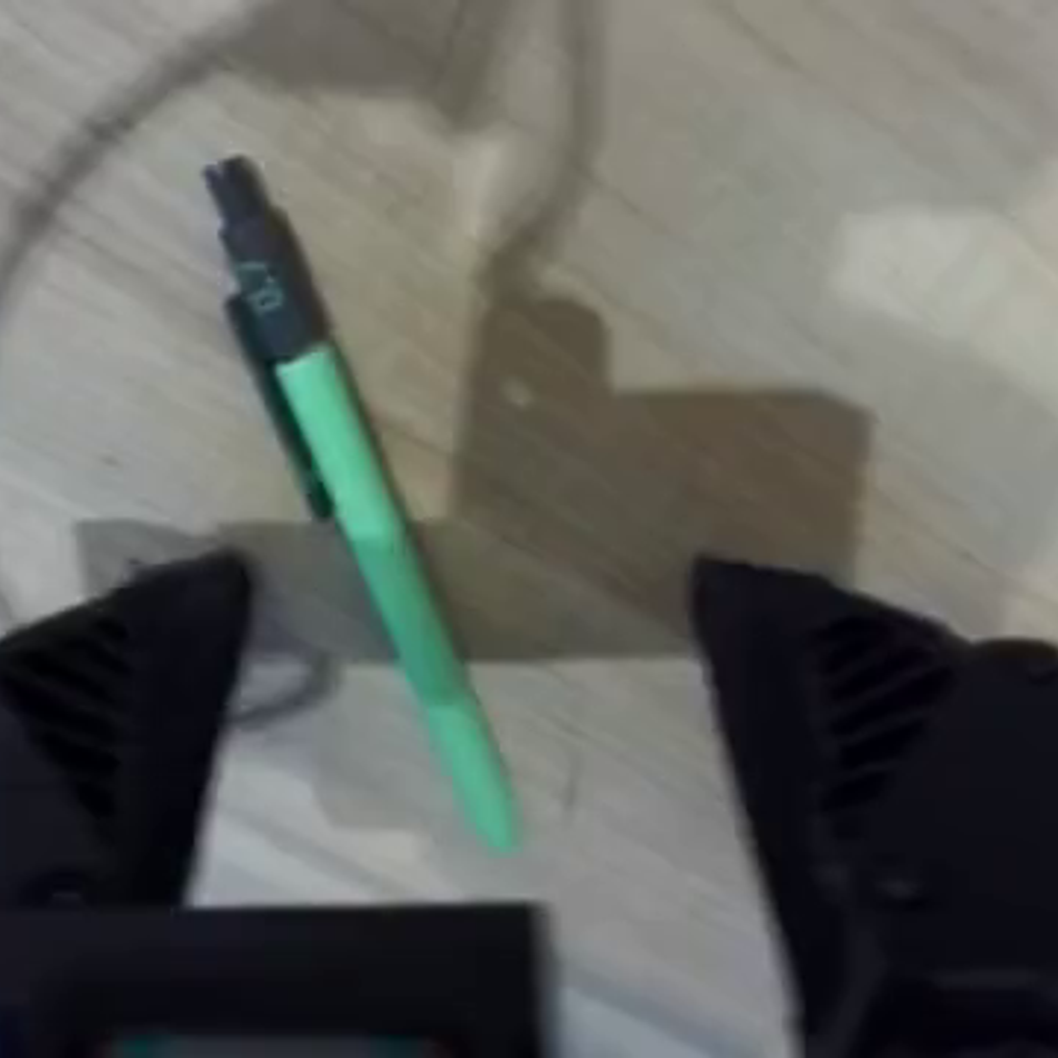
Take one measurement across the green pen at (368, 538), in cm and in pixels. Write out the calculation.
Physical span ≈ 14.6 cm
Opposite edges: (215, 164), (495, 847)
Span in the image = √((495 − 215)² + (847 − 164)²) = 738 px
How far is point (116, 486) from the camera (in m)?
0.201
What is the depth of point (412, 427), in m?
0.196
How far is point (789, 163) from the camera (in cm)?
17.7
